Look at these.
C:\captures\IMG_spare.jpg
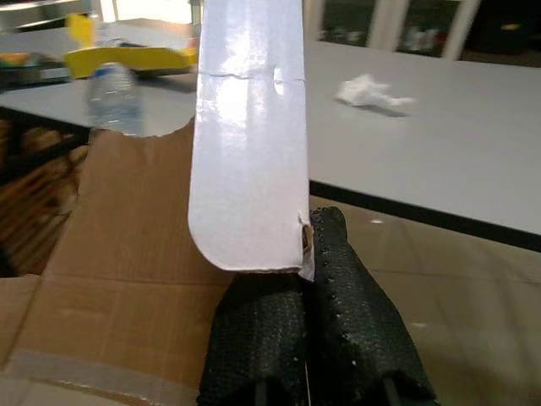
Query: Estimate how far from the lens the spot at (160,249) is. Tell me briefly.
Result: Around 15.9 centimeters.
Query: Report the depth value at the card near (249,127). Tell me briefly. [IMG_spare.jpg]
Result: The card near (249,127) sits about 7.9 centimeters away.
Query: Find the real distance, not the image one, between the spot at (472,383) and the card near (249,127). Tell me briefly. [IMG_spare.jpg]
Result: Somewhere around 95.4 centimeters.
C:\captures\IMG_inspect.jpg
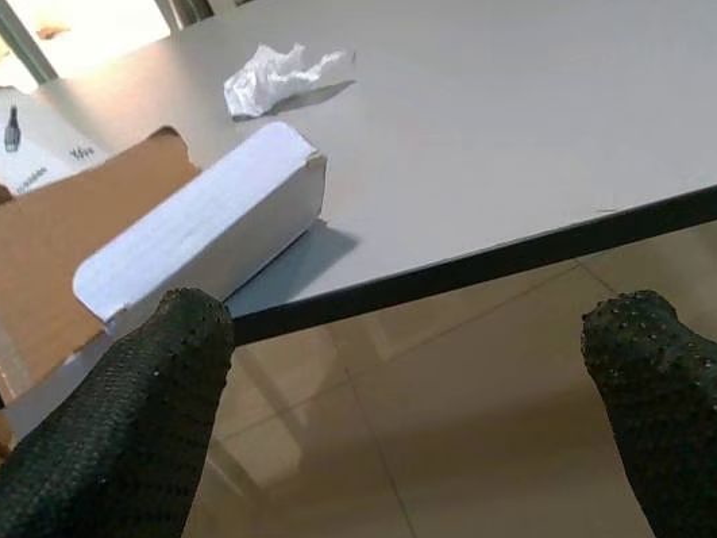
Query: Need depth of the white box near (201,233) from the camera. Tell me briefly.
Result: Roughly 18.1 centimeters from the viewpoint.
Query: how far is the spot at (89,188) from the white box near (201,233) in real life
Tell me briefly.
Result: They're about 15.6 centimeters apart.
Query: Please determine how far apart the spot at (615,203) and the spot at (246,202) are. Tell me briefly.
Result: Straight line: 12.6 centimeters.
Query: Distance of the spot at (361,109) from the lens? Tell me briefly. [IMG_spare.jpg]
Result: Around 43.6 centimeters.
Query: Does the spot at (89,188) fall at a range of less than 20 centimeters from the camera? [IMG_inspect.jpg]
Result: no
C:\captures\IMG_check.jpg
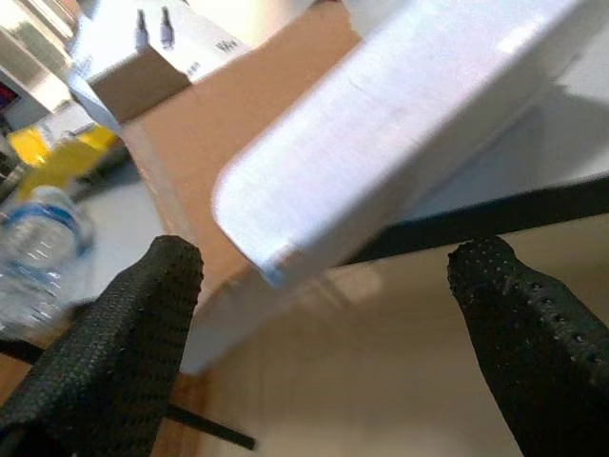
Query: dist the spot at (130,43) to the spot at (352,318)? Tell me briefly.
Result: roughly 75.9 centimeters
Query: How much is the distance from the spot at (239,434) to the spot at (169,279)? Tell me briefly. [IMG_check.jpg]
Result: approx 89.7 centimeters
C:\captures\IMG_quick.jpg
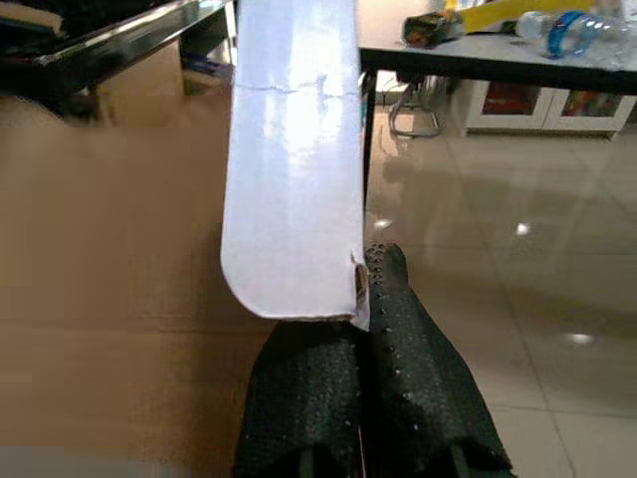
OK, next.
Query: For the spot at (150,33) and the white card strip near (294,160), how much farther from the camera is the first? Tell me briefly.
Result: By about 76.6 centimeters.
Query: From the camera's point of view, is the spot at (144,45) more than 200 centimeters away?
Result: no
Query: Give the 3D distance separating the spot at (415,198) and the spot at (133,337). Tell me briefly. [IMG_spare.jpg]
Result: That's roughly 23.1 centimeters.
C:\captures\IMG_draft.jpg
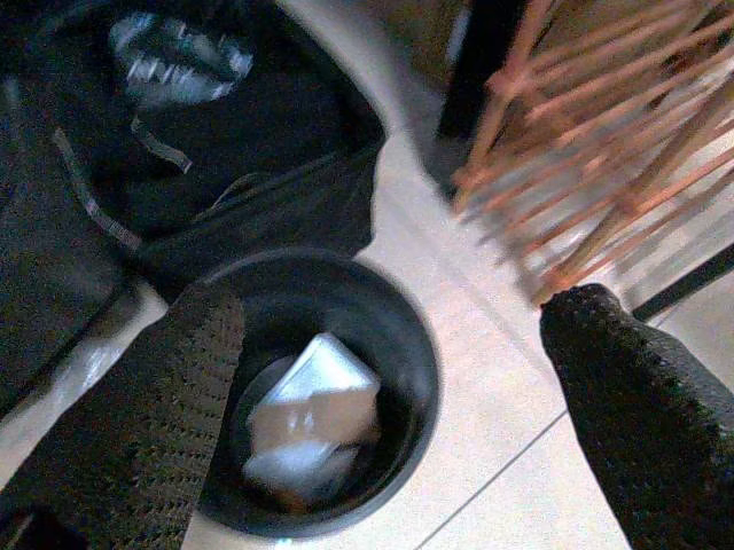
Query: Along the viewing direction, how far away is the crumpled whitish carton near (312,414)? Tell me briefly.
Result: It's about 50.8 centimeters away.
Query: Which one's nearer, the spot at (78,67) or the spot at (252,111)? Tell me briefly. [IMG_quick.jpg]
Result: The spot at (252,111) is closest.
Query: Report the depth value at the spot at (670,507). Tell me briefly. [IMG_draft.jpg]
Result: The depth is 6.4 centimeters.
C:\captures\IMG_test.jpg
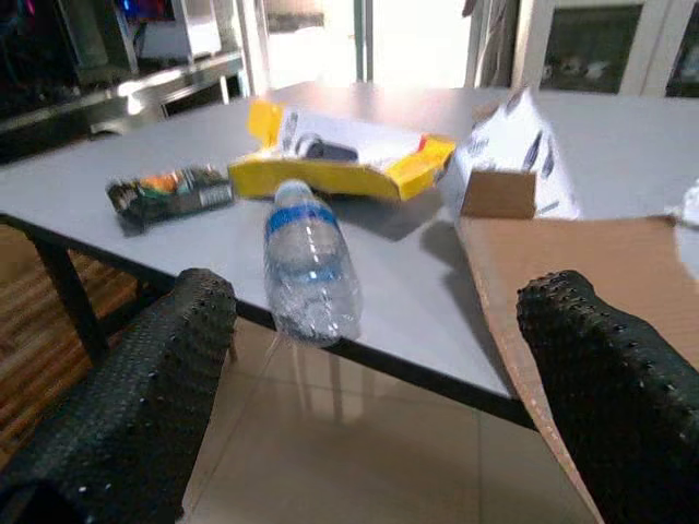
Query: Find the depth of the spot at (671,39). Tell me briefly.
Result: The spot at (671,39) sits about 112.2 centimeters away.
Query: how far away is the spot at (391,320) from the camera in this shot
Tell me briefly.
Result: It's 26.7 centimeters away.
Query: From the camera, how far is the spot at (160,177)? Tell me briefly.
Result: Roughly 36.3 centimeters.
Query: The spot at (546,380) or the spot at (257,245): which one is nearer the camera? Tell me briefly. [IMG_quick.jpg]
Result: The spot at (257,245), I think.
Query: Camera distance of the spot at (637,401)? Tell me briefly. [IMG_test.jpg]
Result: The camera is 6.3 centimeters from the spot at (637,401).
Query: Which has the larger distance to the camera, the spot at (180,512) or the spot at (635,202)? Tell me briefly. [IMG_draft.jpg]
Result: The more distant is the spot at (635,202).
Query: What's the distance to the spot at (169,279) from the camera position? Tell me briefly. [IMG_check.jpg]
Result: Somewhere near 7.9 centimeters.
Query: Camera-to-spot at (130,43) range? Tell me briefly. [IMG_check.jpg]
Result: 21.3 centimeters from the camera.
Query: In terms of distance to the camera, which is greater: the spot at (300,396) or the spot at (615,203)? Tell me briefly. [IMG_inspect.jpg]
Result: The spot at (300,396).
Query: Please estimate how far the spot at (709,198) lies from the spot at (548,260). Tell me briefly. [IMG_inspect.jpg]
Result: Around 5.5 centimeters, point to point.
